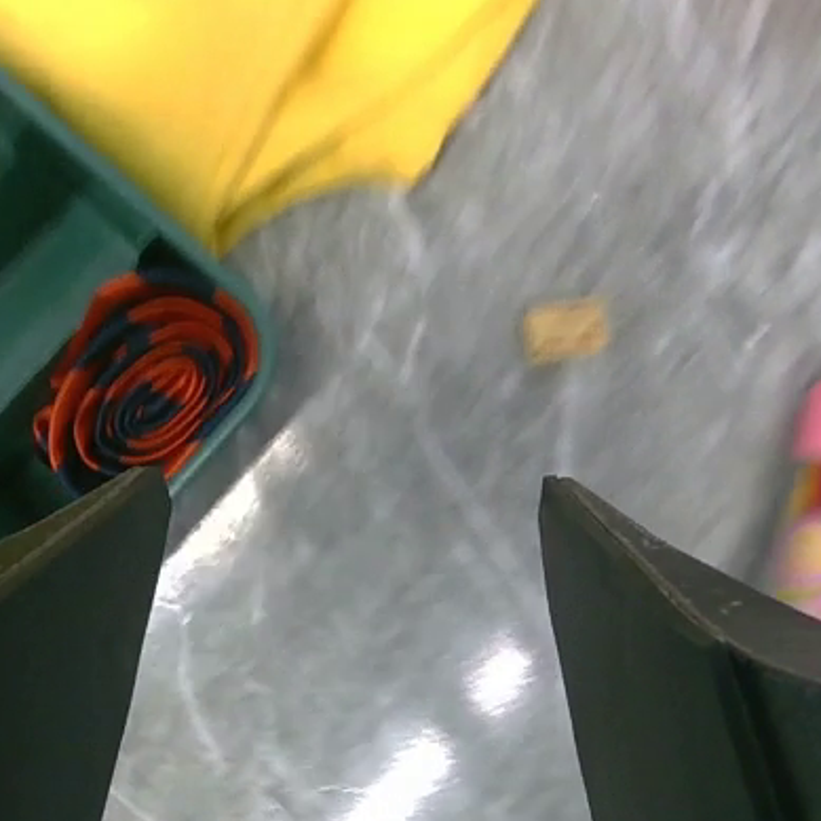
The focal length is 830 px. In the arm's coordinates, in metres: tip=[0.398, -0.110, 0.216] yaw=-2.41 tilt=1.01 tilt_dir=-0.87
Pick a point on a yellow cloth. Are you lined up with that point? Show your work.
Yellow cloth: at (264, 45)
Going straight down, the gripper lands at: (352, 494)
Offset right in the picture: about -0.038 m
Offset up in the picture: about 0.172 m
Picture right, in the arm's axes = (cos(yaw), sin(yaw)) = (cos(-2.41), sin(-2.41)) = (-0.744, -0.668)
Picture up, in the arm's axes = (-sin(yaw), cos(yaw)) = (0.668, -0.744)
Move = offset right * picture right + offset up * picture up = -0.038 * (-0.744, -0.668) + 0.172 * (0.668, -0.744) = (0.143, -0.103) m
New position = tip + move = (0.398, -0.110) + (0.143, -0.103) = (0.541, -0.213) m
Distance to move = sqrt(0.143^2 + (-0.103)^2) = 0.176 m
Lined up (within 0.02 m)? 0.176 >= 0.02, so no
